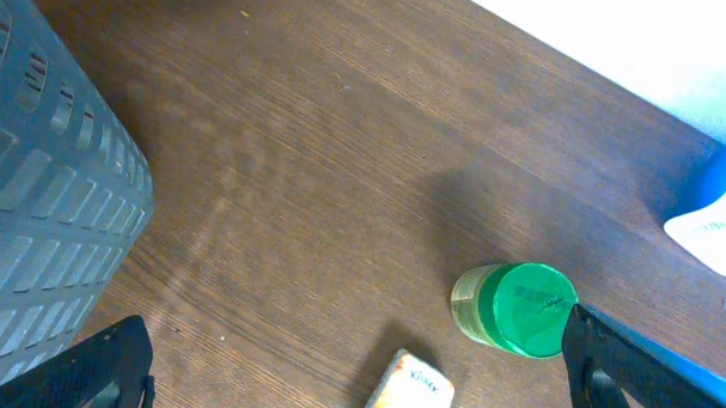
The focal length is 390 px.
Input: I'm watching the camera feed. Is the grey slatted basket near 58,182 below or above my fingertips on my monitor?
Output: Above.
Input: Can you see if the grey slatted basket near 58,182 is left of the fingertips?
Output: Yes.
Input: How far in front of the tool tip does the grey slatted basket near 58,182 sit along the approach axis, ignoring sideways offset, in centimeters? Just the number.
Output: 9.3
